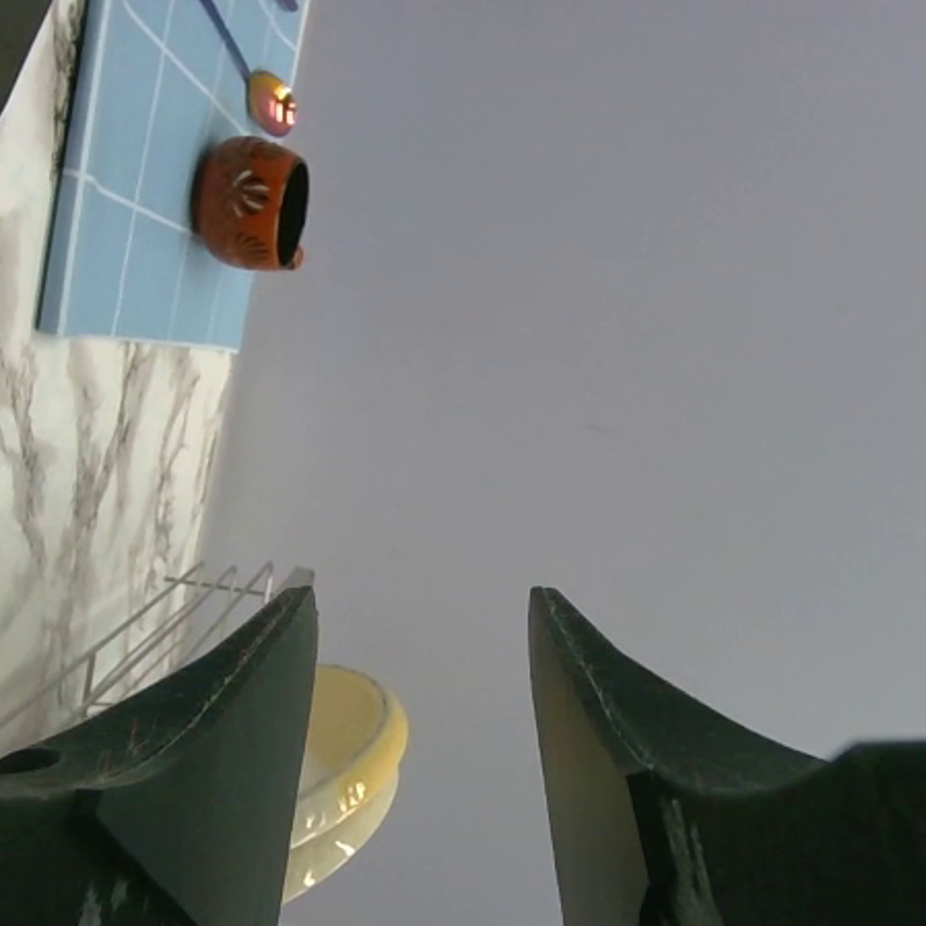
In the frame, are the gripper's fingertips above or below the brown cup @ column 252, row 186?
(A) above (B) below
B
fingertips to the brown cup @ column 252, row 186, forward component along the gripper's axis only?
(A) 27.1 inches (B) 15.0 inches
B
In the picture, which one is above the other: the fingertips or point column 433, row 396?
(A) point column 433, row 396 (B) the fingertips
A
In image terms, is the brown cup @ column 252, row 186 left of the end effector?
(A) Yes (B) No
A
